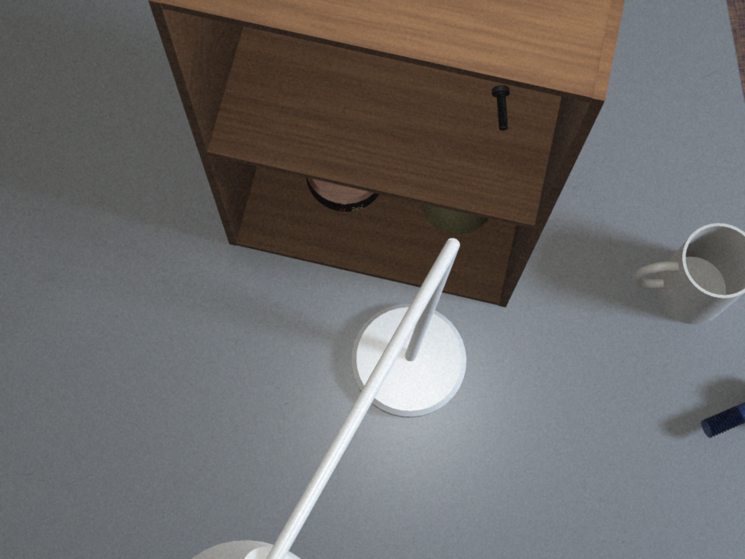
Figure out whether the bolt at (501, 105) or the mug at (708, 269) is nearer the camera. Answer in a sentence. Between the mug at (708, 269) and the bolt at (501, 105), the one closer to the camera is the bolt.
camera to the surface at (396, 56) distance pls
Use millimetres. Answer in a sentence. The depth of the surface at (396, 56) is 796 mm.
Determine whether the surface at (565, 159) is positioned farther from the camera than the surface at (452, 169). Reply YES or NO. NO
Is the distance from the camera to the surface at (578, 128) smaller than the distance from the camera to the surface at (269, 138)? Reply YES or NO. YES
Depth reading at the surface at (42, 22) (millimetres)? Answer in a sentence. Relative to the camera, the surface at (42, 22) sits at a depth of 1382 mm.
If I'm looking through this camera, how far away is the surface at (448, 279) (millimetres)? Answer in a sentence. The surface at (448, 279) is at a depth of 1302 mm.
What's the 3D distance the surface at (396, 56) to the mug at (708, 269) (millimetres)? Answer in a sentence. The 3D distance between the surface at (396, 56) and the mug at (708, 269) comes to 632 mm.
